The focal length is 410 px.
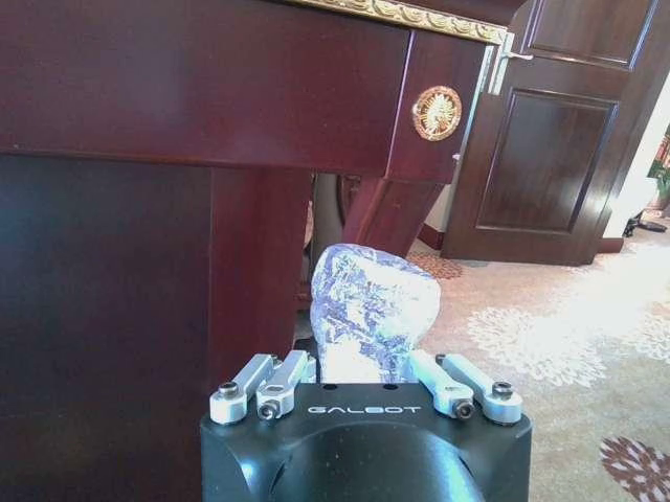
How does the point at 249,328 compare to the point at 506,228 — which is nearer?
the point at 249,328

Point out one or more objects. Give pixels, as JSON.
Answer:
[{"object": "crumpled white paper ball", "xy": [374, 304]}]

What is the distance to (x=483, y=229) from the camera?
1.96m

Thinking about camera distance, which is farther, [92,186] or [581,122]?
[581,122]

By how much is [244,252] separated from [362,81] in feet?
1.74

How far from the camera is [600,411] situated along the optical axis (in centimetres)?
110.7

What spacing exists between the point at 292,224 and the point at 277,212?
3.9cm

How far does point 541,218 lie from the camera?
2.00 m

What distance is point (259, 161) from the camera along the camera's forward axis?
30.9cm

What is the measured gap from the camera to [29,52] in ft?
0.76

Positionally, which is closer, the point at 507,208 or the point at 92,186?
the point at 92,186

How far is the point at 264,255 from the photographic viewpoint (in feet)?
2.62

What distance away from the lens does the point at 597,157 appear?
6.258 ft

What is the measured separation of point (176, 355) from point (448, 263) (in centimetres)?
142.1

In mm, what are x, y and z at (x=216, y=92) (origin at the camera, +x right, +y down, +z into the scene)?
(-77, -108, 274)

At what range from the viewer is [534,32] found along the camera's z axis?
165.7 cm

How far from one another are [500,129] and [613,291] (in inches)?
36.51

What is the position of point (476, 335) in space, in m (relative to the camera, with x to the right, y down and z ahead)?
(0.493, 0.277, 1.380)
